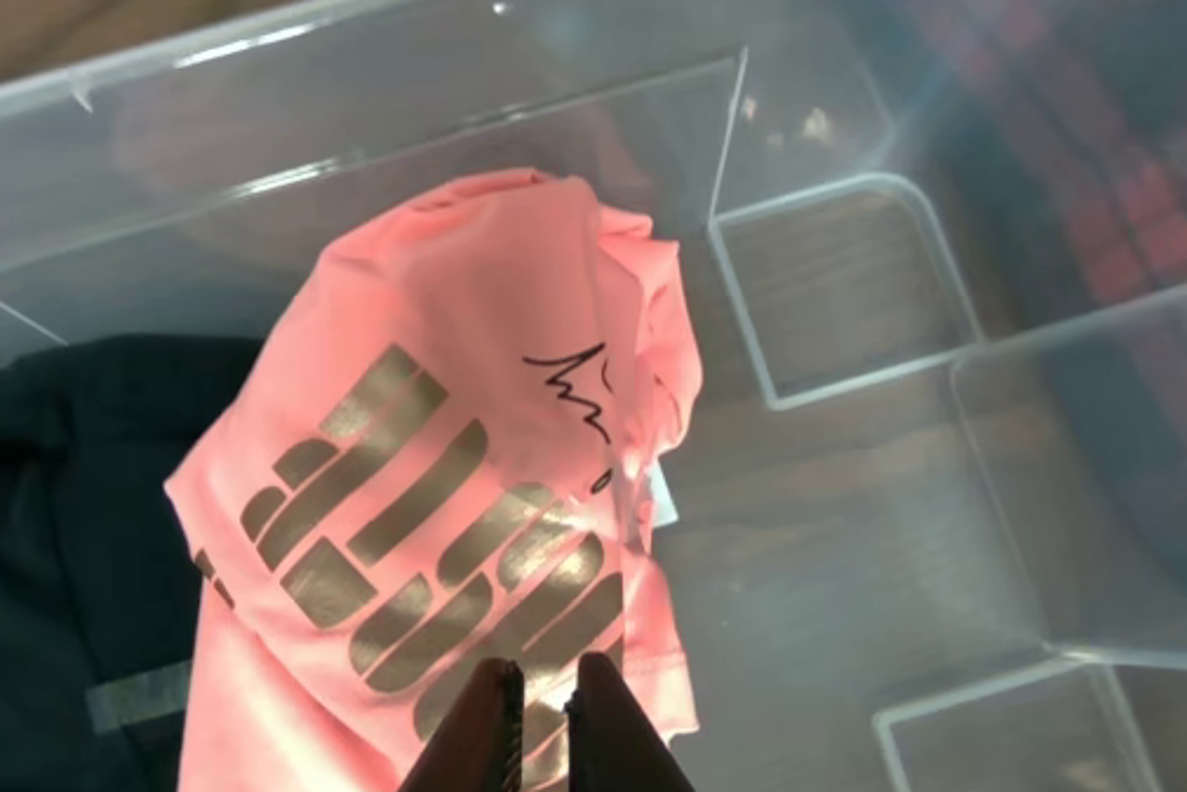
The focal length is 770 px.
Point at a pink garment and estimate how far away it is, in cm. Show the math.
Pixel: (410, 485)
Edge pixels: (180, 513), (645, 500)
Size in the image = √((645 − 180)² + (513 − 500)²) = 465 px
True size ≈ 11.9 cm
Depth = focal length × true size / size in the image = 770 × 11.9 / 465 = 19.7 cm
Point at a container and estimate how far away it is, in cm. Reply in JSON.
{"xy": [978, 668], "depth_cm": 24.0}
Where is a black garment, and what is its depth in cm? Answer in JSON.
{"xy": [12, 466], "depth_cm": 21.3}
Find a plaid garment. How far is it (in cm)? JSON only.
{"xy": [1094, 102], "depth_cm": 21.3}
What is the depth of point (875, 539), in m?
0.246
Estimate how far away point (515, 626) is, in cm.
17.9
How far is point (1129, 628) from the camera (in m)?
0.239
